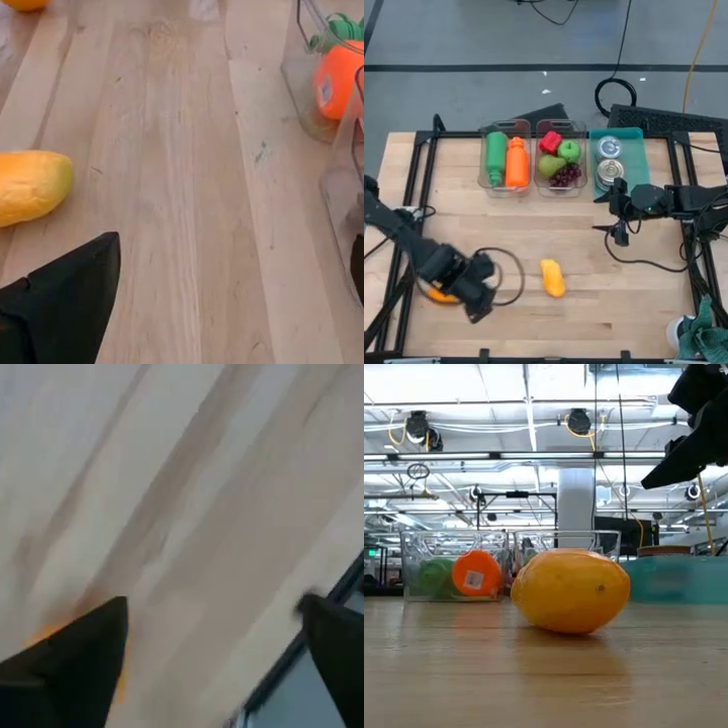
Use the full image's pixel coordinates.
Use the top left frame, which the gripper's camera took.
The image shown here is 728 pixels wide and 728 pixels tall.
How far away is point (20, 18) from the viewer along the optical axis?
46.0cm

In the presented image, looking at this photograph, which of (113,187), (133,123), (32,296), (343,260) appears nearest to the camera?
(32,296)

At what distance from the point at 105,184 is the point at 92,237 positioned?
51mm

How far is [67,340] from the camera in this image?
7.4cm

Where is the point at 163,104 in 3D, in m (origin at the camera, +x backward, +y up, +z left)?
(-0.373, 0.080, 0.018)

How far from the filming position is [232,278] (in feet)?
0.855

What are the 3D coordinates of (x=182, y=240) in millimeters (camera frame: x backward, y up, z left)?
(-279, -45, -1)

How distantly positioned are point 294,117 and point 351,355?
9.06 inches

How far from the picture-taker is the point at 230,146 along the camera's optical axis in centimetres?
34.1

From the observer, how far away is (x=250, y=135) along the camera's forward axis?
351 mm

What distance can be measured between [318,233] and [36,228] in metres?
0.223

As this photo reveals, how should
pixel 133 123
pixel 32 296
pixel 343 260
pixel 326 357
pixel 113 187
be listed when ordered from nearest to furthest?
pixel 32 296
pixel 326 357
pixel 343 260
pixel 113 187
pixel 133 123

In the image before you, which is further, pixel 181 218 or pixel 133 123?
pixel 133 123

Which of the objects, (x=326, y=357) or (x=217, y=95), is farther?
(x=217, y=95)

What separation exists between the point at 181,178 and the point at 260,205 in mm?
73

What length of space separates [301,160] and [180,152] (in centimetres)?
11.5

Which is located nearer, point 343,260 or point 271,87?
point 343,260

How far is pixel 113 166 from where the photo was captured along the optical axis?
0.320m

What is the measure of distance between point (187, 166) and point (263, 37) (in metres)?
0.237

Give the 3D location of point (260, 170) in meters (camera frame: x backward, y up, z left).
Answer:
(-0.324, 0.011, -0.072)

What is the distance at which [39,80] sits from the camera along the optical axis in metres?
0.388

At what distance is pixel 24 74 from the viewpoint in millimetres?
393

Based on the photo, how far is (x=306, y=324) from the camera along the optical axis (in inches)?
9.53
